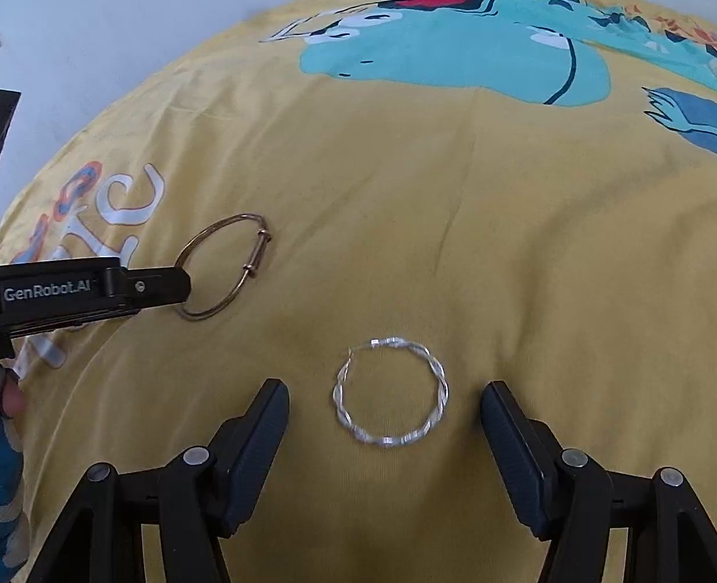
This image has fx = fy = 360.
Which of the point at (502, 500) and the point at (227, 169) is the camera farther from? -> It would be the point at (227, 169).
For this image, determine the depth of the point at (504, 362). -> Depth: 116 millimeters.
Estimate the distance between the camera and the point at (371, 513). -> That's 99 millimeters.
Is the point at (256, 8) more in the foreground than the point at (158, 348)? Yes or no? -> no
I need the actual distance from the point at (502, 500) to the point at (435, 178), not the on-screen one. -> 145 millimeters
How far off is the point at (371, 513) from the point at (256, 8)? -> Approximately 2223 millimeters.
Estimate the camera's range to the point at (435, 178). -> About 170 millimeters from the camera.
